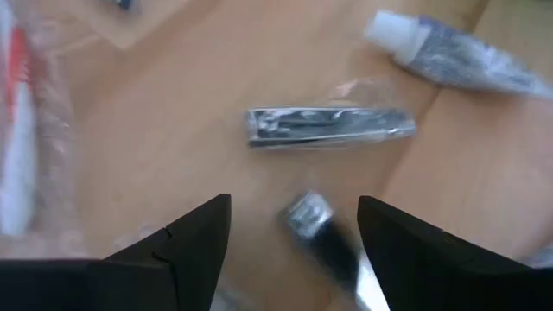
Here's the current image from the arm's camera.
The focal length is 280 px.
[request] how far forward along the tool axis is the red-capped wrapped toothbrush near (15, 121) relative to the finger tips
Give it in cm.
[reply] The red-capped wrapped toothbrush near (15, 121) is 0.7 cm ahead.
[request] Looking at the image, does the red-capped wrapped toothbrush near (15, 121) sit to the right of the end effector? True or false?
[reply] false
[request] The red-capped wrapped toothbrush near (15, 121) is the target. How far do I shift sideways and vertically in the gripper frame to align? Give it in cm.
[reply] To center the red-capped wrapped toothbrush near (15, 121) on the tool axis, the gripper moves 10.8 cm to the left and 3.2 cm up.
